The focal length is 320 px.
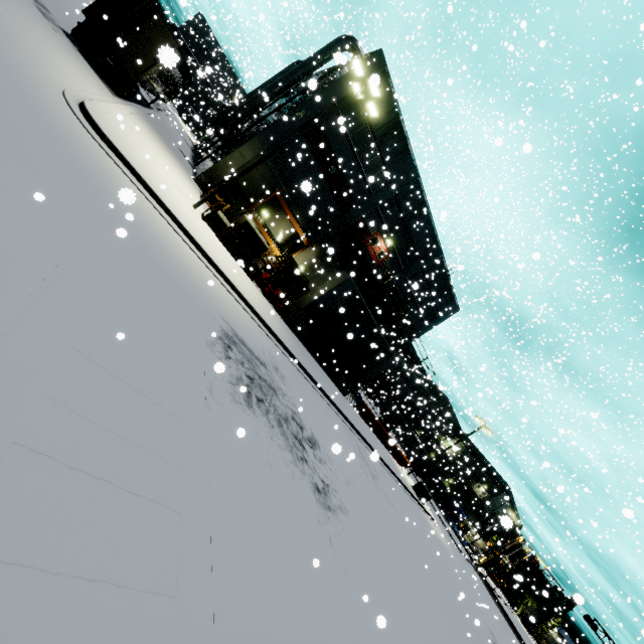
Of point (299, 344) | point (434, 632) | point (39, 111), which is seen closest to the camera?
point (39, 111)

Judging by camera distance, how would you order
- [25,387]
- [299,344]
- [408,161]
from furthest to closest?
[408,161]
[299,344]
[25,387]

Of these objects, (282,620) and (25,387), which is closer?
(25,387)

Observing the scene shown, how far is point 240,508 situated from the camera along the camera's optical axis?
4844 mm

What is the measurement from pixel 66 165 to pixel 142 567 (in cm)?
735

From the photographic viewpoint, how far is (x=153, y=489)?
3602 millimetres

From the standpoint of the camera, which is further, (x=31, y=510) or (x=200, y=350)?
(x=200, y=350)

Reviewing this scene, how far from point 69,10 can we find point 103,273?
82.1 feet

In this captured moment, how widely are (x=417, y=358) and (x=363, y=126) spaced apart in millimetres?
21542

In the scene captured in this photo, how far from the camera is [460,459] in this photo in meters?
79.8

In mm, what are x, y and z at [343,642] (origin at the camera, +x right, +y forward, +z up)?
(348, 5184, -5159)

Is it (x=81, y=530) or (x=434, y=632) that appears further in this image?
(x=434, y=632)

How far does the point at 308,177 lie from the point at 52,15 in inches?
579

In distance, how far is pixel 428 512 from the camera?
30594mm

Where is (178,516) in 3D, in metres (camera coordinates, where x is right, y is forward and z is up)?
(-1.65, 3.70, -2.24)

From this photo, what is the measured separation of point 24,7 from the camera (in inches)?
421

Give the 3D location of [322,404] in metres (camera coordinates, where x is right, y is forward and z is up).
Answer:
(0.03, 16.27, -4.14)

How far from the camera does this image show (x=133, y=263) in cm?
657

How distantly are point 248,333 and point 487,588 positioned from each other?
5604 centimetres

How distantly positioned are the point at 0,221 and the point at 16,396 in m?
2.49

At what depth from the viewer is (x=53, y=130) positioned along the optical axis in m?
6.95

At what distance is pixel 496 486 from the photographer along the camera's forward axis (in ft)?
238

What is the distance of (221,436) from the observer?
561 cm
